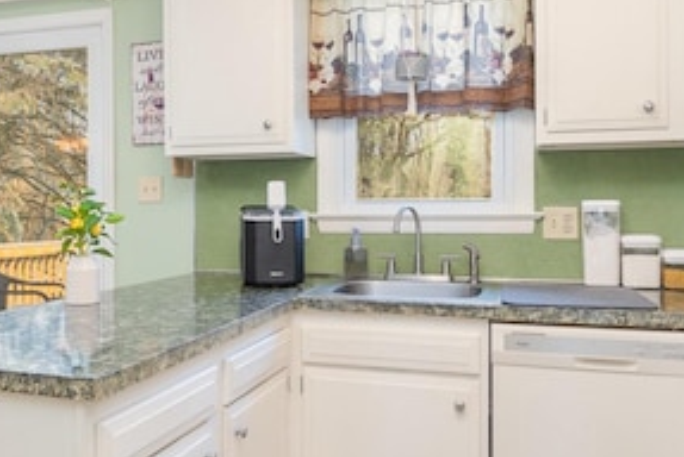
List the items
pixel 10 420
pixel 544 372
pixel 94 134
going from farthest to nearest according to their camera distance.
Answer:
pixel 94 134, pixel 544 372, pixel 10 420

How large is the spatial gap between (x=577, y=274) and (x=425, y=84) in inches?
34.3

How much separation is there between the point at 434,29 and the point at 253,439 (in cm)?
156

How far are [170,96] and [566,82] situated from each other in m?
1.41

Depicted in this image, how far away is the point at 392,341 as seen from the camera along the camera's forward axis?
2.05 meters

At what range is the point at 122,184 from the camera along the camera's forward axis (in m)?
3.06

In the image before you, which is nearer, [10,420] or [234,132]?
[10,420]

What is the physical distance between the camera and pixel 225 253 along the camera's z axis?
2876 millimetres

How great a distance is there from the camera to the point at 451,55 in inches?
98.6

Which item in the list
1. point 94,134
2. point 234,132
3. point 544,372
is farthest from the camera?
point 94,134

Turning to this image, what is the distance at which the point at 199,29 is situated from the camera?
8.33 feet

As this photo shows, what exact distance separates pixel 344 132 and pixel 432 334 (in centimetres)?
102

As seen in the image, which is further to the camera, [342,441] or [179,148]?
[179,148]

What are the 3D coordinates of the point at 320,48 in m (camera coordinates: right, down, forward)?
(-0.09, -0.68, 2.62)

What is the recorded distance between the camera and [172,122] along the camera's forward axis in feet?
8.46

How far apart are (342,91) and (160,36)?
93cm

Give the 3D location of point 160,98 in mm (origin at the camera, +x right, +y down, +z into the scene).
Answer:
(-800, -569, 2981)

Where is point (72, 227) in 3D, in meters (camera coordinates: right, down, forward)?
(-0.76, 0.00, 1.91)

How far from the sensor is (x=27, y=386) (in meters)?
1.16

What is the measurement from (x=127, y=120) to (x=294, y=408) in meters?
1.62

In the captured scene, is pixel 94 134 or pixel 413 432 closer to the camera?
pixel 413 432

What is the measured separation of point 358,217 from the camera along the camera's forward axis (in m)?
2.68

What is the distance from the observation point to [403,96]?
2554 mm
